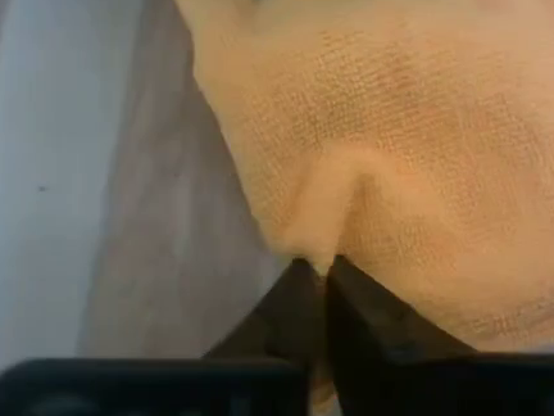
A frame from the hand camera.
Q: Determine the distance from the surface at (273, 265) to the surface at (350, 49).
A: I'd say 2.3 in.
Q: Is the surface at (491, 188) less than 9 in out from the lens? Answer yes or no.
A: Yes.
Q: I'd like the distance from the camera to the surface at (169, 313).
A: The surface at (169, 313) sits about 4.4 in away.
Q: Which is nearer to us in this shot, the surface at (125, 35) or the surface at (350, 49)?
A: The surface at (350, 49) is closer.
